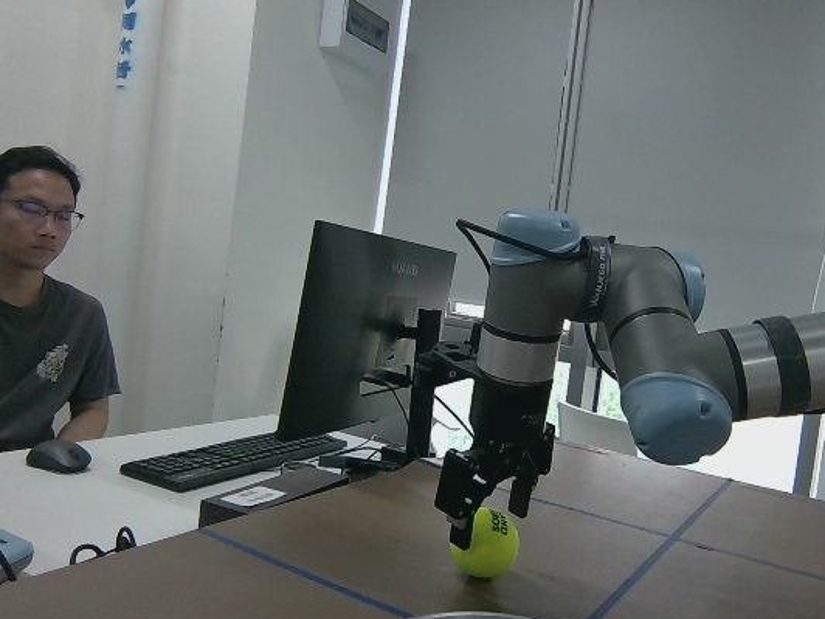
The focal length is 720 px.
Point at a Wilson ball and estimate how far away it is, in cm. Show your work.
Position in the image: (493, 548)
Endpoints: (468, 573), (509, 520)
Span in the image = √((509 - 468)² + (573 - 520)²) = 67 px
Actual span ≈ 6.3 cm
Distance from the camera = focal length · actual span / span in the image = 720 · 6.3 / 67 = 67.7 cm
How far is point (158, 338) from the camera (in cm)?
239.1
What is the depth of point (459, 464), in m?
0.671
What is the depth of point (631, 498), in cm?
105.8
